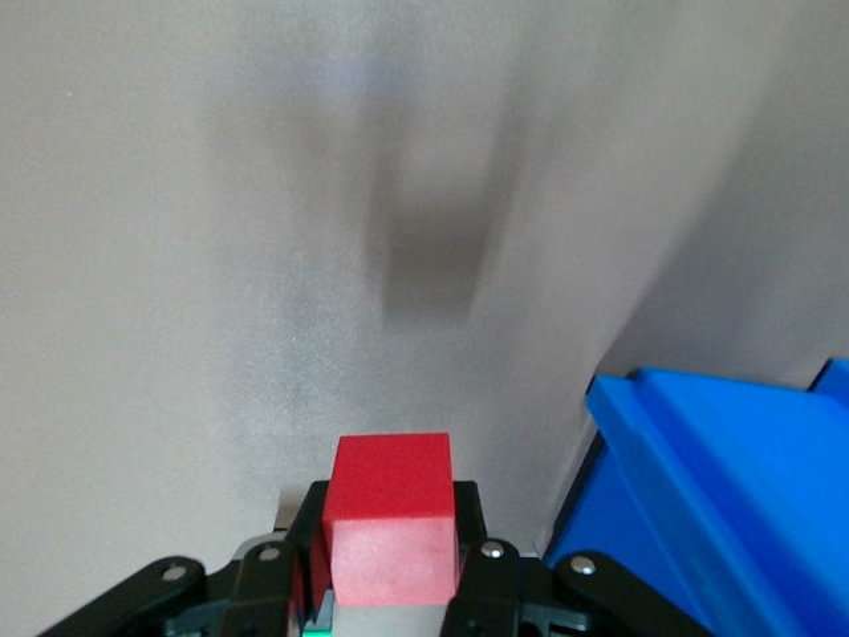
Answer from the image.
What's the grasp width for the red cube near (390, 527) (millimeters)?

33 mm

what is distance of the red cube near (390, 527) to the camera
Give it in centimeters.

13.1 cm

